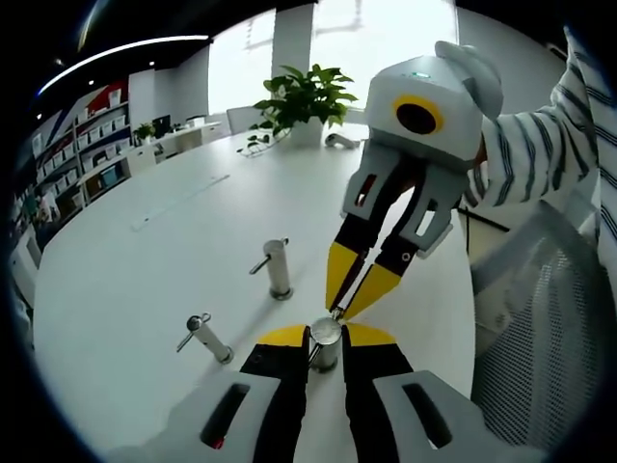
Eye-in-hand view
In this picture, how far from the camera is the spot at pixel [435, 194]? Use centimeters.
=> 11.9 cm.
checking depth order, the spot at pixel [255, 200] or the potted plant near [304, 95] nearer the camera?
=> The spot at pixel [255, 200].
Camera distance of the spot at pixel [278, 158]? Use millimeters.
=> 631 mm.
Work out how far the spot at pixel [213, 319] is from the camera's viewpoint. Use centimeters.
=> 17.9 cm.
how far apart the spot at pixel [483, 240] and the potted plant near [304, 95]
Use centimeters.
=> 215.6 cm.
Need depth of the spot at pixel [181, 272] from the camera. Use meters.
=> 0.224 m.
